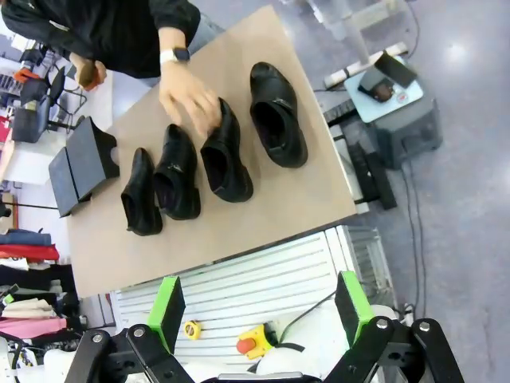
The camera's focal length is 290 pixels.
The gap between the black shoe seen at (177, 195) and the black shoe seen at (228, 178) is 8.2 centimetres.
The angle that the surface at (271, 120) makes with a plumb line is 26 deg.
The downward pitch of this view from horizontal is 59 deg.
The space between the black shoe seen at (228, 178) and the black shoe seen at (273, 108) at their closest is 6.9 centimetres.
